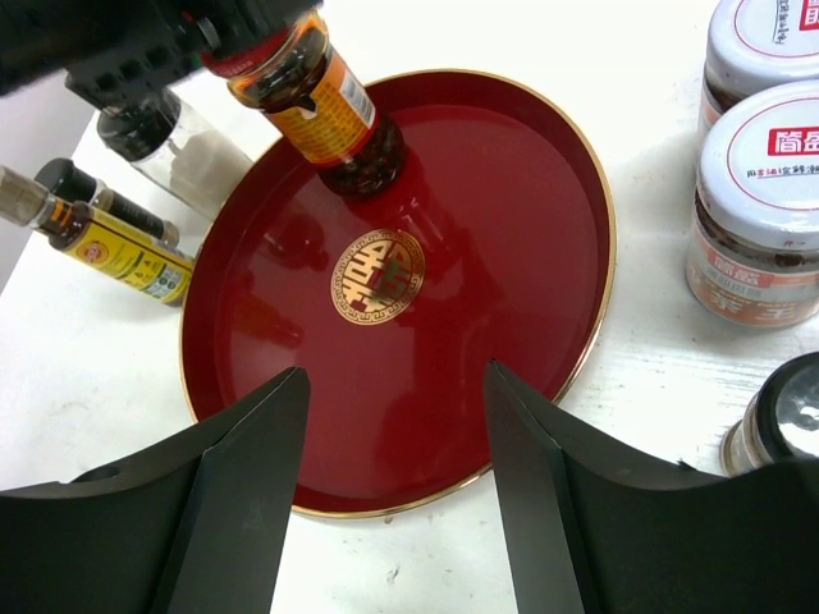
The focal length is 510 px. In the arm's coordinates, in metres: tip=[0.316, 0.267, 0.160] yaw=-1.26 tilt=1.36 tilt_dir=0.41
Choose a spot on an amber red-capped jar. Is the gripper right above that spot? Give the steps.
Amber red-capped jar: at (335, 114)
Where the gripper would land: (515, 454)
Error right in the picture: about -0.065 m
Error up in the picture: about 0.188 m
Picture right, in the arm's axes = (cos(yaw), sin(yaw)) = (cos(-1.26), sin(-1.26)) = (0.306, -0.952)
Picture up, in the arm's axes = (-sin(yaw), cos(yaw)) = (0.952, 0.306)
Move = error right * picture right + error up * picture up = -0.065 * (0.306, -0.952) + 0.188 * (0.952, 0.306) = (0.159, 0.119) m
New position = tip + move = (0.316, 0.267) + (0.159, 0.119) = (0.475, 0.386) m
Length of the move = sqrt(0.159^2 + 0.119^2) = 0.199 m
Lined up (within 0.02 m)? 0.199 >= 0.02, so no
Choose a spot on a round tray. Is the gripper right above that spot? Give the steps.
Round tray: at (512, 255)
Where the gripper would land: (515, 454)
Error right in the picture: about 0.012 m
Error up in the picture: about 0.114 m
Picture right, in the arm's axes = (cos(yaw), sin(yaw)) = (cos(-1.26), sin(-1.26)) = (0.306, -0.952)
Picture up, in the arm's axes = (-sin(yaw), cos(yaw)) = (0.952, 0.306)
Move = error right * picture right + error up * picture up = 0.012 * (0.306, -0.952) + 0.114 * (0.952, 0.306) = (0.112, 0.023) m
New position = tip + move = (0.316, 0.267) + (0.112, 0.023) = (0.428, 0.290) m
Length of the move = sqrt(0.112^2 + 0.023^2) = 0.114 m
Lined up (within 0.02 m)? 0.114 >= 0.02, so no
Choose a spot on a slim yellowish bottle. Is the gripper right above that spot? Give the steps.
Slim yellowish bottle: at (122, 251)
Where the gripper would land: (515, 454)
Error right in the picture: about -0.243 m
Error up in the picture: about 0.149 m
Picture right, in the arm's axes = (cos(yaw), sin(yaw)) = (cos(-1.26), sin(-1.26)) = (0.306, -0.952)
Picture up, in the arm's axes = (-sin(yaw), cos(yaw)) = (0.952, 0.306)
Move = error right * picture right + error up * picture up = -0.243 * (0.306, -0.952) + 0.149 * (0.952, 0.306) = (0.067, 0.277) m
New position = tip + move = (0.316, 0.267) + (0.067, 0.277) = (0.383, 0.544) m
Length of the move = sqrt(0.067^2 + 0.277^2) = 0.285 m
Lined up (within 0.02 m)? 0.285 >= 0.02, so no
